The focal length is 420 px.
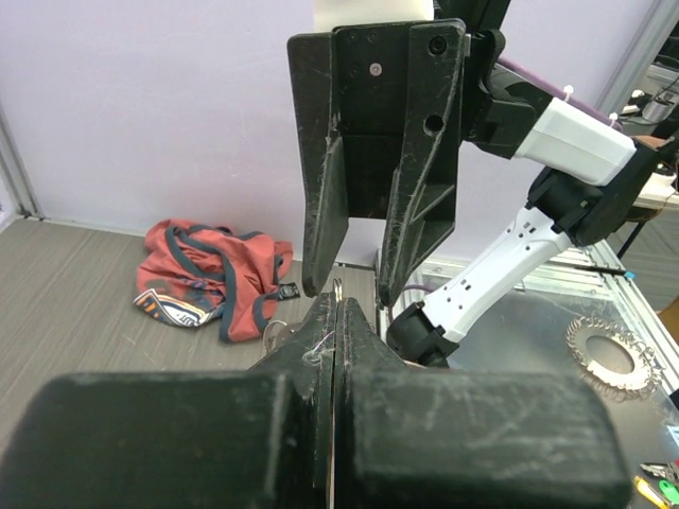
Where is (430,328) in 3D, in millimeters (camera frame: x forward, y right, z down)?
(550, 120, 95)

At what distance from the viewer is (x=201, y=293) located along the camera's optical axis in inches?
27.21

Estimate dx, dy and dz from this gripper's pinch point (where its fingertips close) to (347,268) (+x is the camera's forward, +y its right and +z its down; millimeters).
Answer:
(683, 18, 8)

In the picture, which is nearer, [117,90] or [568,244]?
[568,244]

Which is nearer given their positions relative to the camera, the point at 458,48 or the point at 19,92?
the point at 458,48

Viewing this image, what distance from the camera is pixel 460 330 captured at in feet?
1.771

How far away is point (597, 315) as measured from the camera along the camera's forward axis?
2.726ft

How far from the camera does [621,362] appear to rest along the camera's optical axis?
74.2cm

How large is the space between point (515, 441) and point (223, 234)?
0.732 metres

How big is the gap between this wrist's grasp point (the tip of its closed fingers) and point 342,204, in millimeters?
77

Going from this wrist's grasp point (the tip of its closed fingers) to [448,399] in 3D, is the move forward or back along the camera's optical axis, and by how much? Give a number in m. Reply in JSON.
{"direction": "back", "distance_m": 0.116}

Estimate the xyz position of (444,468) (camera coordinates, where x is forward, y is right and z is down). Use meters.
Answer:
(0.031, 0.008, 0.016)

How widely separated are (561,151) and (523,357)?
0.457 meters

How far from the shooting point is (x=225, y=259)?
0.706 meters

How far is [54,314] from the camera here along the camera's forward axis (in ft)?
2.119

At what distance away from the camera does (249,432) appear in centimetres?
3.3

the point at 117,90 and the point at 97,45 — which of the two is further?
the point at 117,90

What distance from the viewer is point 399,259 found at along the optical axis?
17.2cm

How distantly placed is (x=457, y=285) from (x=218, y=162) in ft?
1.595

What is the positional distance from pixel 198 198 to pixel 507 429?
84.6 centimetres

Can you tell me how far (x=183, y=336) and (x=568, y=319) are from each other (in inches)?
28.01

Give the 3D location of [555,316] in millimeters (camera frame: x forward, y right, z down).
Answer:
(811, 424, 118)

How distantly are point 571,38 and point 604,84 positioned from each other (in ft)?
0.316

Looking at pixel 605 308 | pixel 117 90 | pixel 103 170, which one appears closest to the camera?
pixel 117 90

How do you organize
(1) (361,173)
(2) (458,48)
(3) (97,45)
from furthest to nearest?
(3) (97,45), (1) (361,173), (2) (458,48)

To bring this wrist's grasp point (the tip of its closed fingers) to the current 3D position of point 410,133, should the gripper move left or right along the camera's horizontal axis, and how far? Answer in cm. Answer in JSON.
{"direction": "right", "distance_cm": 3.3}

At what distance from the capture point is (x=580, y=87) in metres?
0.641
